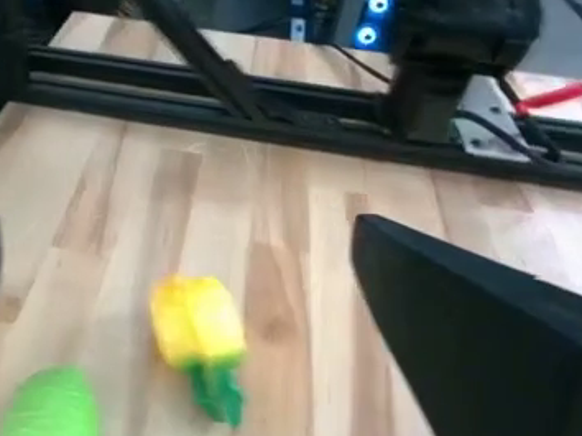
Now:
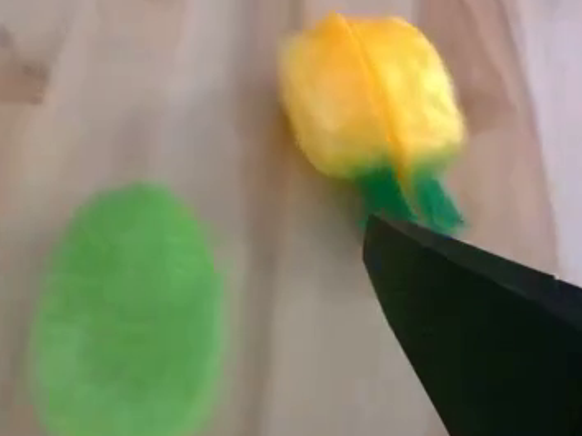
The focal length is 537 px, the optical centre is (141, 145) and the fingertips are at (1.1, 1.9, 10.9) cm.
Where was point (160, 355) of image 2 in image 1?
out of view
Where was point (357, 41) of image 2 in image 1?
[183, 292]
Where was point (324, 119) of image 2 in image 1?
[165, 335]
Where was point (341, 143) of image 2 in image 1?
[174, 349]
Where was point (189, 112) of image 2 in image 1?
[102, 330]
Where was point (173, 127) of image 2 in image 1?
[92, 339]
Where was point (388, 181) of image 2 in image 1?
[200, 373]
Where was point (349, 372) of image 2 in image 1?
out of view
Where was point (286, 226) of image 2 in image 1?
[153, 400]
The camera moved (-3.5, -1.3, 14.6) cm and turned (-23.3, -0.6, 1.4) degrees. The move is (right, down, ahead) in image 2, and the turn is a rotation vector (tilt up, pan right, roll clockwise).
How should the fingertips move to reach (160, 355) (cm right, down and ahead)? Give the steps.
Match in image 1: out of view, so can't triangulate
Estimated depth ~ 13.7 cm
Right of the camera = (x - centre x) * depth / focal length = (160 - 141) * 13.7 / 537 = 0.5 cm
Down from the camera = (y - centre y) * depth / focal length = (355 - 145) * 13.7 / 537 = 5.4 cm
Offset = (right, down, depth) - fingertips = (0.5, 5.4, 13.7) - (1.1, 1.9, 10.9) = (-0.6, 3.5, 2.8) cm
Between the fingers? no
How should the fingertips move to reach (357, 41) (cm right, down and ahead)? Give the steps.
Match in image 1: (183, 292)
Lens distortion: small
Corrected for the turn = (183, 292) rotated by (23.3, 0.6, -1.4) degrees = (188, 69)
Shift in x = 188 - 357 = -169 px
Pixels from centre = 188 - 141 = 47 px
Depth = (focal length * move right - pixels from centre * move ahead) / shift = (537 * (-3.5) - 47 * 14.6) / (-169) = (-1879.5 - 686.2) / (-169) = -2565.7 / (-169) = 15.2 cm
Right of the camera = (x - centre x) * depth / focal length = (357 - 141) * 15.2 / 537 = 6.1 cm
Down from the camera = (y - centre y) * depth / focal length = (41 - 145) * 15.2 / 537 = -2.9 cm
Offset = (right, down, depth) - fingertips = (6.1, -2.9, 15.2) - (1.1, 1.9, 10.9) = (5.0, -4.8, 4.3) cm
Between the fingers? no
